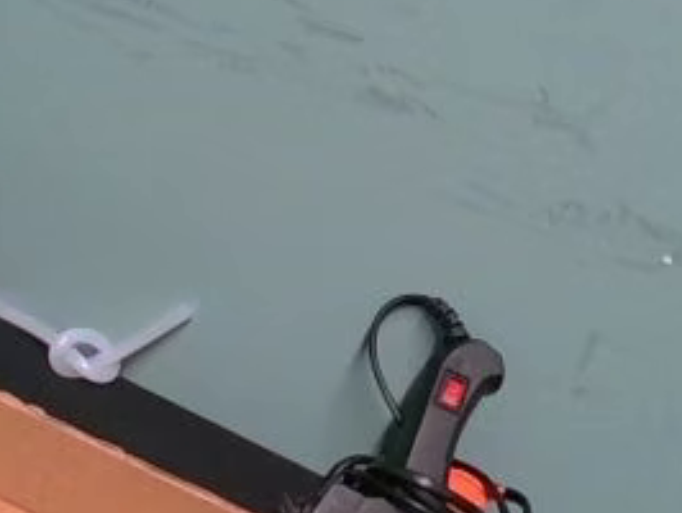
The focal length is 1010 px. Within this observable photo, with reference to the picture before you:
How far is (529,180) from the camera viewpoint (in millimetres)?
377

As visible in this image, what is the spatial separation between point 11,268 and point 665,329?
0.913 feet

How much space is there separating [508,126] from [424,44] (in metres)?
0.04

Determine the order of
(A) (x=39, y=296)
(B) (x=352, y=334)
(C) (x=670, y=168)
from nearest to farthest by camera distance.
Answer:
(C) (x=670, y=168)
(B) (x=352, y=334)
(A) (x=39, y=296)

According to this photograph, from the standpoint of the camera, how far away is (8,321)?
453 mm

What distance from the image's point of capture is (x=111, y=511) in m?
0.34

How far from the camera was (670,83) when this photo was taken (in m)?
0.36

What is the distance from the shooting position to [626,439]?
15.55 inches

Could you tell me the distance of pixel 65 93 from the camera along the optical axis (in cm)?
41.8

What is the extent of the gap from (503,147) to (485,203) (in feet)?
0.07

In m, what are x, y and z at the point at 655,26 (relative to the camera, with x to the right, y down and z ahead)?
(0.105, -0.077, 0.352)

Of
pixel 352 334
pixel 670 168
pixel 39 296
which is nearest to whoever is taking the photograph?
pixel 670 168

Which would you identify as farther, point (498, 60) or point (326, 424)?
point (326, 424)

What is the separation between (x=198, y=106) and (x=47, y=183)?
0.08m

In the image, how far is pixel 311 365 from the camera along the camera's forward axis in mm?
421

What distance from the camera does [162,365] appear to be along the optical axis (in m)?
0.44

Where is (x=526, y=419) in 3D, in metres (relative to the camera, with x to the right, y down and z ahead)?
(0.074, 0.065, 0.403)

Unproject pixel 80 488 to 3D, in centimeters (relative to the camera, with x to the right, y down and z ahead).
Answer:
(-9.0, 8.0, 33.8)

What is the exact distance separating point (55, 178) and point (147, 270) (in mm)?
56

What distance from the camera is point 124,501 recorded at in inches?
13.20

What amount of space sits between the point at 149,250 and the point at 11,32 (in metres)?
0.10

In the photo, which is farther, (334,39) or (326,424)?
(326,424)

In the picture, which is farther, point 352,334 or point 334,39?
point 352,334
